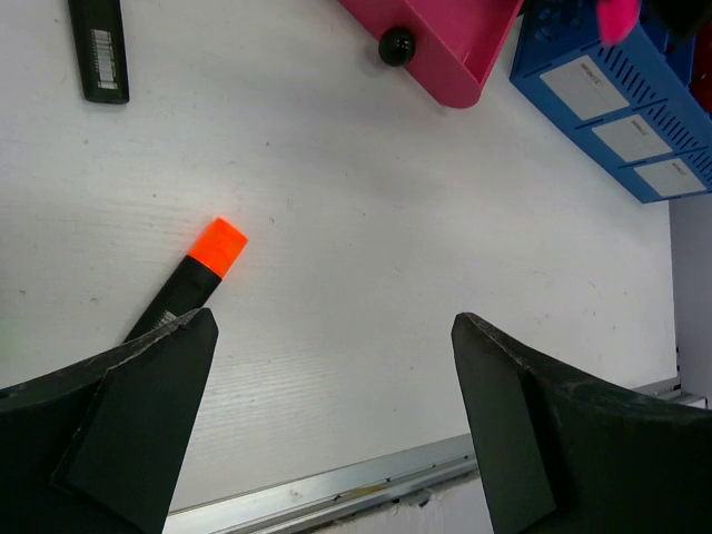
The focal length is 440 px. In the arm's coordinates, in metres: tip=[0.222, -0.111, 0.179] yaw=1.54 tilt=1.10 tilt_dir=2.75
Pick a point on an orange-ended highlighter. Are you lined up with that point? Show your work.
Orange-ended highlighter: at (201, 272)
Going straight down, the gripper lands at: (198, 318)
Gap right in the image ≈ -0.004 m
Gap up in the image ≈ 0.029 m
Image right, in the arm's axes = (cos(yaw), sin(yaw)) = (cos(1.54), sin(1.54)) = (0.031, 1.000)
Image up, in the arm's axes = (-sin(yaw), cos(yaw)) = (-1.000, 0.031)
Move = gap right * image right + gap up * image up = -0.004 * (0.031, 1.000) + 0.029 * (-1.000, 0.031) = (-0.029, -0.003) m
Target = tip + move = (0.222, -0.111) + (-0.029, -0.003) = (0.193, -0.114) m
Distance to move = sqrt((-0.029)^2 + (-0.003)^2) = 0.029 m
Lined up (within 0.02 m)? 0.029 >= 0.02, so no
